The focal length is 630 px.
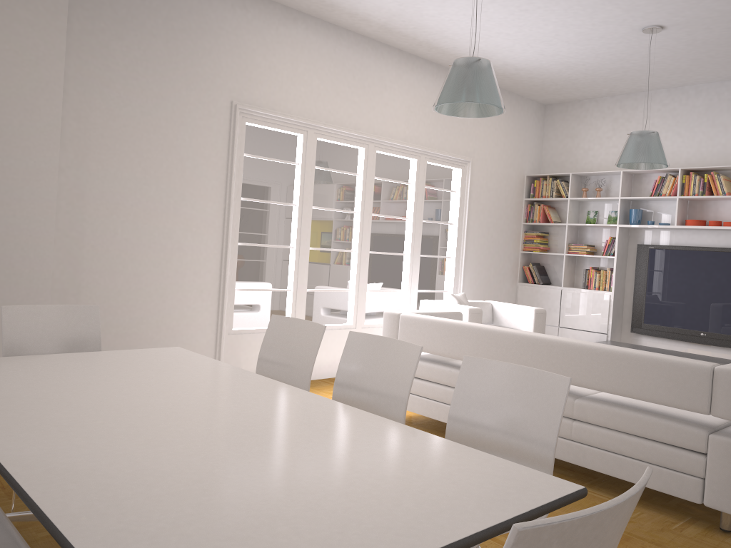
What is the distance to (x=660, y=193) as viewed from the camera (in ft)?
24.0

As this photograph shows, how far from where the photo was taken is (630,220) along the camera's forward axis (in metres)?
7.57

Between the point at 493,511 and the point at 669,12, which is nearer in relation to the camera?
the point at 493,511

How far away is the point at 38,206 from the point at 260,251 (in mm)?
1981

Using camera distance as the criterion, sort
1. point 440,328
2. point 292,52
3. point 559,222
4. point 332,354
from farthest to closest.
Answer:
1. point 559,222
2. point 332,354
3. point 292,52
4. point 440,328

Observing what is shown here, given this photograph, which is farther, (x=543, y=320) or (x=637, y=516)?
(x=543, y=320)

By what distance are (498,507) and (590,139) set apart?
298 inches

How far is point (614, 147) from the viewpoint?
26.4ft

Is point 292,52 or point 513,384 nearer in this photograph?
point 513,384

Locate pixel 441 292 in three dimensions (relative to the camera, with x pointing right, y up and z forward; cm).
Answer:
(91, -39, 760)

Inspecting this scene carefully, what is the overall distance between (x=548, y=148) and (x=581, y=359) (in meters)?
5.54

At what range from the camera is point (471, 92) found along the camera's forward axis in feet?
12.5

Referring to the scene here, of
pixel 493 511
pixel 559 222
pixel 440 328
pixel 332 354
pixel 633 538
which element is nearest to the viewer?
pixel 493 511

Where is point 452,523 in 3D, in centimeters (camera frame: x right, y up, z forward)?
(20, -59, 143)

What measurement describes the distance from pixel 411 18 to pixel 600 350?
366 cm

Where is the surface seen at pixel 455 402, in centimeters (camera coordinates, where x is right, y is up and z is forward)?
(36, -56, 251)

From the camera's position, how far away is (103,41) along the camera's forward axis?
4709mm

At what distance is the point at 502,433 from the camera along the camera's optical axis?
2.36 metres

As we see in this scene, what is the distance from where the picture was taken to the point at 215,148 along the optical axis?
17.7ft

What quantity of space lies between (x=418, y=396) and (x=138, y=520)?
3.55 metres

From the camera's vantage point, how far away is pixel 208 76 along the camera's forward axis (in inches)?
209

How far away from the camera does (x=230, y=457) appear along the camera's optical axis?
176 centimetres

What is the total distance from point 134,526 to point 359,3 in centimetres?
518
